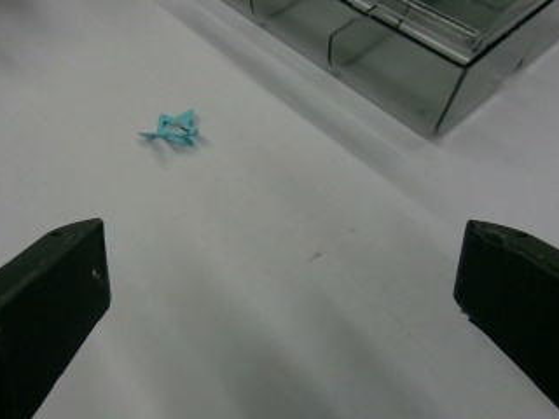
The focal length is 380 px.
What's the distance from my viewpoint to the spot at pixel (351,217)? 15.8 centimeters
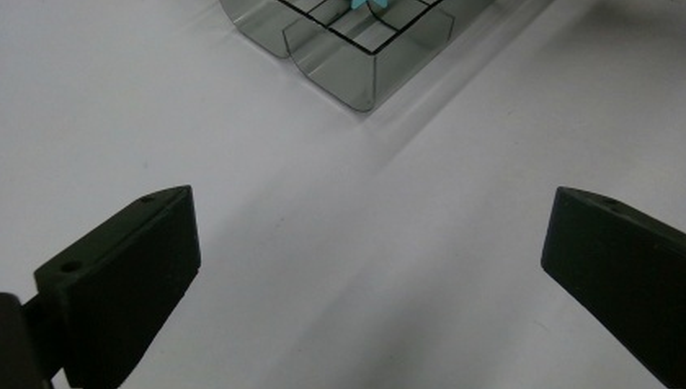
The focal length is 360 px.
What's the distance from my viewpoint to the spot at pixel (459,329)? 13.6 centimeters
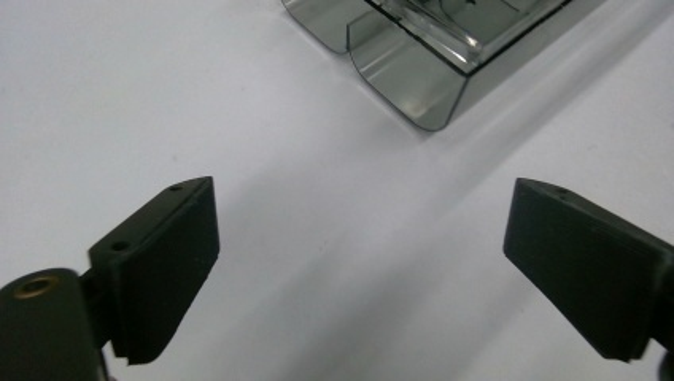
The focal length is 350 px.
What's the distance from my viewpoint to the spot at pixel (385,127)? 16.1 centimeters
